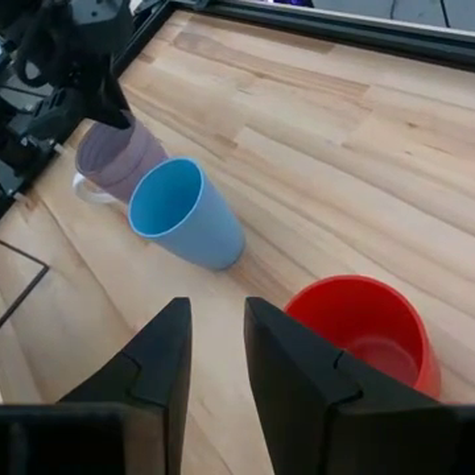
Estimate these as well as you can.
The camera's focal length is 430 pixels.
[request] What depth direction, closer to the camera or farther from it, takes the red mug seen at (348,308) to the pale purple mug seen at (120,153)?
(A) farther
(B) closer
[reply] A
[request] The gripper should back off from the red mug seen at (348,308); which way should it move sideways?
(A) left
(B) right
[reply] A
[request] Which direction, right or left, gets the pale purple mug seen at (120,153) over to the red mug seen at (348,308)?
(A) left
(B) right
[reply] B
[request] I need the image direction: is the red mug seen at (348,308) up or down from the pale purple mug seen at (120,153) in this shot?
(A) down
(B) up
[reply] A
